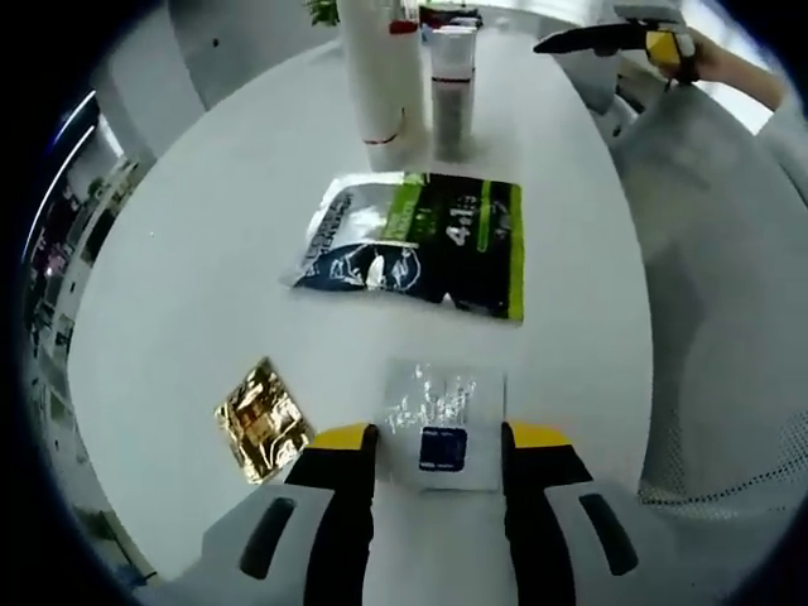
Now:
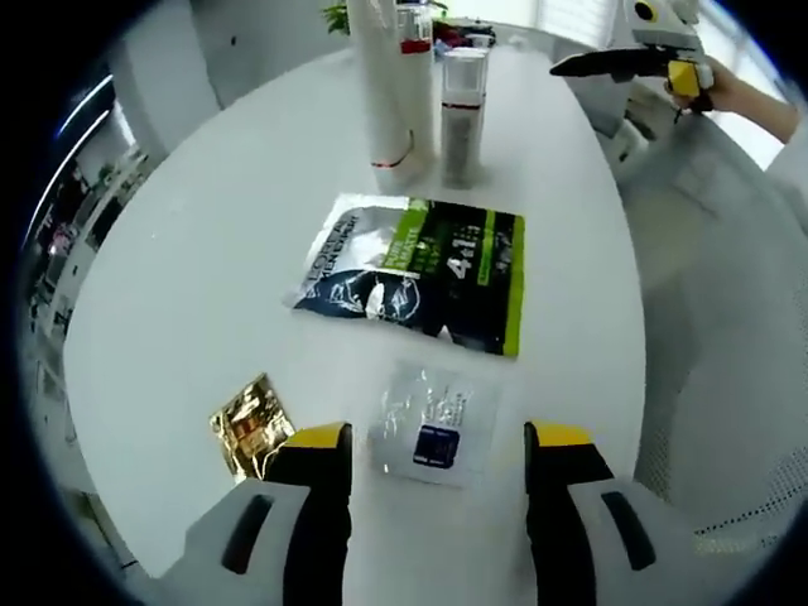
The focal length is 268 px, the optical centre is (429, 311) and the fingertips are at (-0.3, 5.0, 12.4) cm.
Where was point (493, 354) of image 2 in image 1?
[498, 318]
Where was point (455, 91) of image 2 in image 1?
[444, 66]
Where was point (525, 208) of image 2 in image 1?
[521, 177]
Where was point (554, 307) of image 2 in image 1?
[556, 272]
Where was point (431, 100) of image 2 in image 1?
[420, 80]
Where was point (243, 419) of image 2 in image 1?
[248, 406]
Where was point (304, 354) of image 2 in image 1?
[307, 333]
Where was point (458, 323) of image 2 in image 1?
[461, 291]
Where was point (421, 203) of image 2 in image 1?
[416, 177]
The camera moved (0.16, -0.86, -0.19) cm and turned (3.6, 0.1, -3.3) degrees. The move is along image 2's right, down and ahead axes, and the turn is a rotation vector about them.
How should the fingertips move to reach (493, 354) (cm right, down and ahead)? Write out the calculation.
Same point in image 1: (498, 318)
Lens distortion: small
Corrected for the turn = (498, 318) rotated by (-3.6, -0.1, 3.3) degrees = (497, 339)
Disparity in y = 339 − 354 = -15 px
Pixels from centre = 339 − 311 = 28 px
Depth = (focal length × move down − pixels from centre × move ahead) ÷ disparity = (268 × (-0.86) − 28 × (-0.19)) ÷ (-15) = (-230.48 − (-5.32)) ÷ (-15) = -225.16 ÷ (-15) = 15.0 cm
Right of the camera = (x − centre x) × depth ÷ focal length = (493 − 429) × 15.0 ÷ 268 = 3.6 cm
Down from the camera = (y − centre y) × depth ÷ focal length = (354 − 311) × 15.0 ÷ 268 = 2.4 cm
From the fingertips = (right, down, depth) − fingertips = (3.6, 2.4, 15.0) − (-0.3, 5.0, 12.4) = (3.9, -2.6, 2.6) cm
Between the fingers? no
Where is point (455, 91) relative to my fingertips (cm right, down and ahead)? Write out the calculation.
Same point in image 1: (444, 66)
Lens distortion: too large to triangulate
Depth ≈ 13.6 cm
Right of the camera ≈ 1.7 cm
Down from the camera ≈ -15.0 cm
From the fingertips = (right, down, depth) − fingertips = (1.7, -15.0, 13.6) − (-0.3, 5.0, 12.4) = (2.0, -20.0, 1.2) cm
Between the fingers? no
